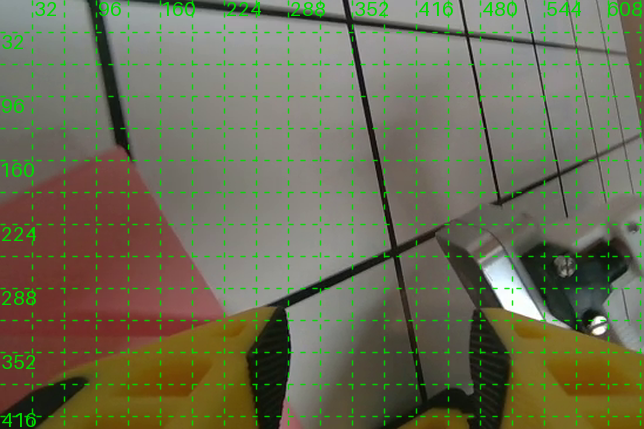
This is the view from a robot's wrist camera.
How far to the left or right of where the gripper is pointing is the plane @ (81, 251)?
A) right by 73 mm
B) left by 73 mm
B
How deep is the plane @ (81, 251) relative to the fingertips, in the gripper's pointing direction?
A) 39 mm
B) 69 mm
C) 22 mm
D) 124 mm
C
